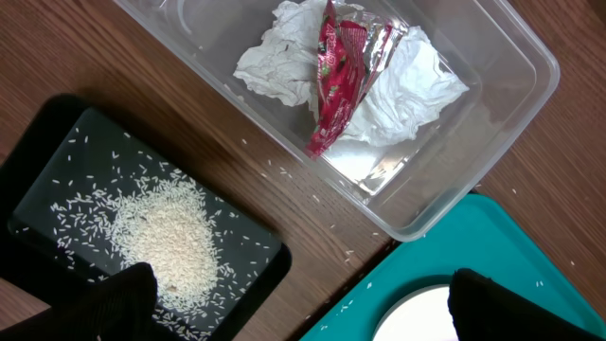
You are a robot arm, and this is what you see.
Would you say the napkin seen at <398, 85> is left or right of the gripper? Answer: right
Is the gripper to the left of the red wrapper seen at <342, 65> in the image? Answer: yes
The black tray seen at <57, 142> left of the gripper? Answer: yes
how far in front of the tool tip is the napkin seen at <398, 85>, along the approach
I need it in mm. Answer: 237 mm
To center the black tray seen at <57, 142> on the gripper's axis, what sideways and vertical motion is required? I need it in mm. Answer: 249 mm left; 37 mm down
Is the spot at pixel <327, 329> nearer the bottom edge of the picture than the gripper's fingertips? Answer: yes
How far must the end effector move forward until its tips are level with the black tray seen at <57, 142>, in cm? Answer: 21.7 cm
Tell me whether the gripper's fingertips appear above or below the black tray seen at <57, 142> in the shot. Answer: below
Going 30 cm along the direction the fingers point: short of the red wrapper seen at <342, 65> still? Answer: no
